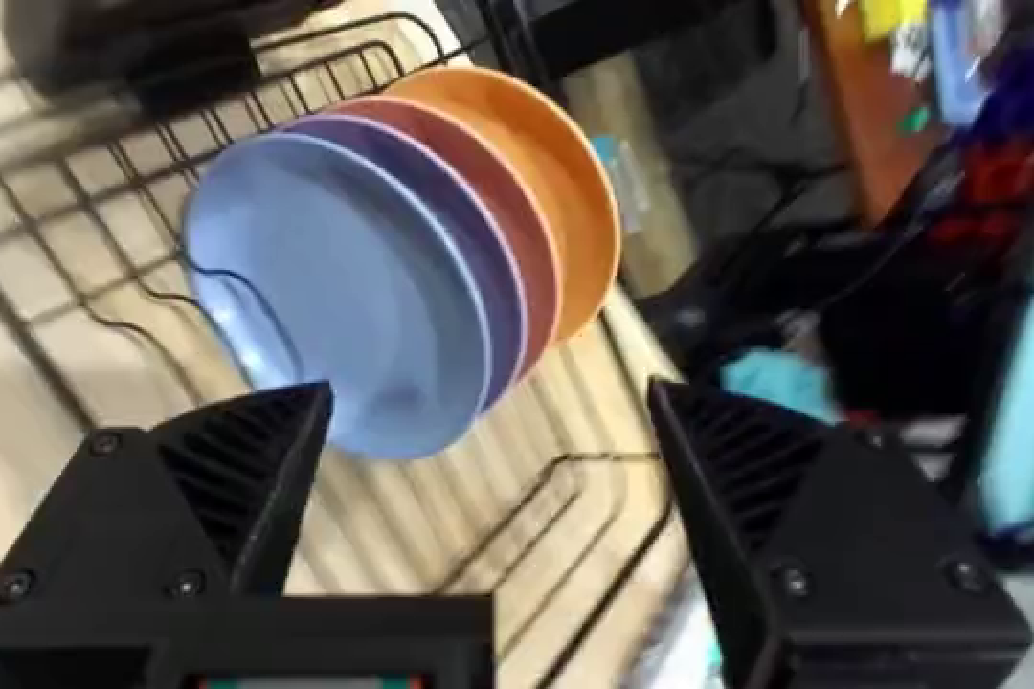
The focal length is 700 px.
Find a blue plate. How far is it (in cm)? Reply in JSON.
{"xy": [366, 322], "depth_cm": 36.2}
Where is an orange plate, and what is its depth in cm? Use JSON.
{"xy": [506, 111], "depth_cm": 37.1}
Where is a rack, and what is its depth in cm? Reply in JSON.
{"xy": [46, 184], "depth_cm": 34.4}
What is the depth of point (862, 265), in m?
2.288
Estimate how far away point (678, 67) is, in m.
2.470
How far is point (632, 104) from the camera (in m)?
2.060
